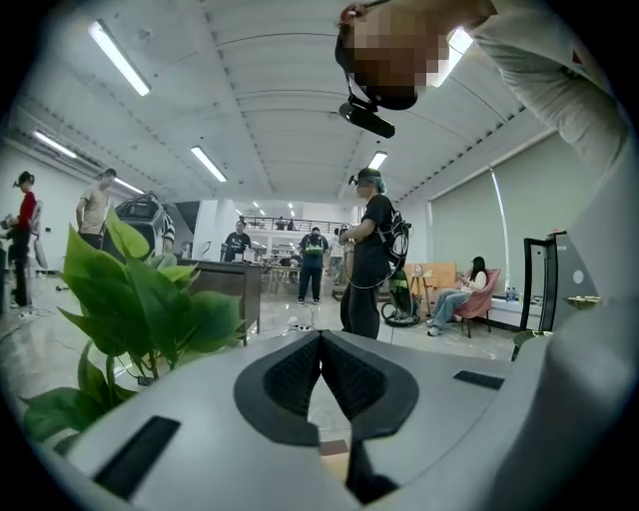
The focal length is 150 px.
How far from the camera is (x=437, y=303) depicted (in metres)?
1.657

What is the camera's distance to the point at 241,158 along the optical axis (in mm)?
2593

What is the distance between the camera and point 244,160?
104.55 inches

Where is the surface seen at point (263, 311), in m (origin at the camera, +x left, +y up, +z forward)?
(0.878, -0.874, 2.259)

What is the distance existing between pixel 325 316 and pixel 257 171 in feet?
10.776

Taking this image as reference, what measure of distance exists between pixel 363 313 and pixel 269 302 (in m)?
2.268

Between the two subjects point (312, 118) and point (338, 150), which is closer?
point (312, 118)

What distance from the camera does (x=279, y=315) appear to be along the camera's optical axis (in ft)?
7.044

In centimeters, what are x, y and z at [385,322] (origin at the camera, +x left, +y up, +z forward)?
(-100.2, -97.4, 202.8)

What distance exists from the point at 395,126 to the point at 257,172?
9.357ft

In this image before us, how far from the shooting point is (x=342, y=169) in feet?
9.818

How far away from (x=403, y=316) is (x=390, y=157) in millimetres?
2868

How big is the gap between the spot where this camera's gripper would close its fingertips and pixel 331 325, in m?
2.012

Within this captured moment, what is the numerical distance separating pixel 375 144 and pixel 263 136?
1.921m

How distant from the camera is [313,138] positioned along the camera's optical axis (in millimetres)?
2155

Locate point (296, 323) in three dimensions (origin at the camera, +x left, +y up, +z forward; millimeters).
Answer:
(293, -883, 1894)

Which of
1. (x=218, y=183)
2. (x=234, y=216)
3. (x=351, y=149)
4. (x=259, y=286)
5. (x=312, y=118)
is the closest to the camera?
(x=259, y=286)

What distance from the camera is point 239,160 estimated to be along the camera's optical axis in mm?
2651

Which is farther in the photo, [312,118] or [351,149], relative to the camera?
[351,149]

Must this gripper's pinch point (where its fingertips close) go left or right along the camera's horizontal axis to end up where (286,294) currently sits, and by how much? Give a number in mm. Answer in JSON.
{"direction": "left", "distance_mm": 825}

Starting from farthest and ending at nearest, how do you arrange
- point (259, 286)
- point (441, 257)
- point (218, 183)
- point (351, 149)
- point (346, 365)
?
point (218, 183) > point (441, 257) > point (351, 149) > point (259, 286) > point (346, 365)

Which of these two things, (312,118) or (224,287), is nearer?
(224,287)

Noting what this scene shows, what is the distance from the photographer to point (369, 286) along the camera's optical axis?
102.9 cm

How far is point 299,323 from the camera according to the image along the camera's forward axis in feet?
6.232

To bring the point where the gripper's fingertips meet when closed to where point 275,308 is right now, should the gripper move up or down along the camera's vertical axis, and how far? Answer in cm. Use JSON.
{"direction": "down", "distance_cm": 84.0}

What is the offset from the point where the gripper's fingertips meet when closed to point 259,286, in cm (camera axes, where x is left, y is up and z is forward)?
(61.7, -25.3, 137.6)

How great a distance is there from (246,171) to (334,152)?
6.799 ft
